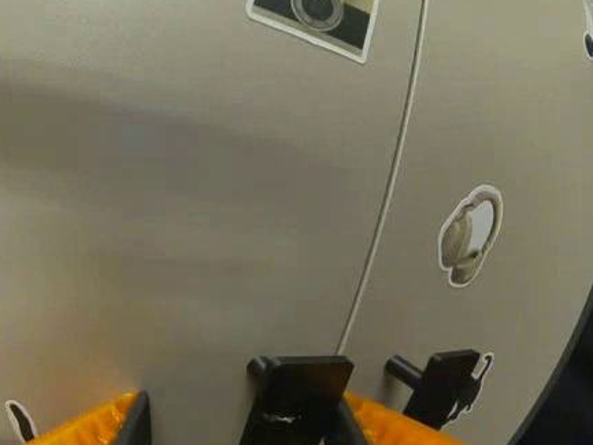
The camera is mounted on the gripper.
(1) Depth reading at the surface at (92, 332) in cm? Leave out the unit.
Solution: 11.8
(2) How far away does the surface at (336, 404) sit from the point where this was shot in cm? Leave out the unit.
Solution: 13.6
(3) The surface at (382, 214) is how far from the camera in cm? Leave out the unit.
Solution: 15.8
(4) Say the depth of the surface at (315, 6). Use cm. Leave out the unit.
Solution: 12.5
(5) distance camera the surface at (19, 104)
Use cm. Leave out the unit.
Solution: 9.2
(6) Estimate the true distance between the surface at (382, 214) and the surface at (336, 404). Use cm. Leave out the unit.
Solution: 7.8
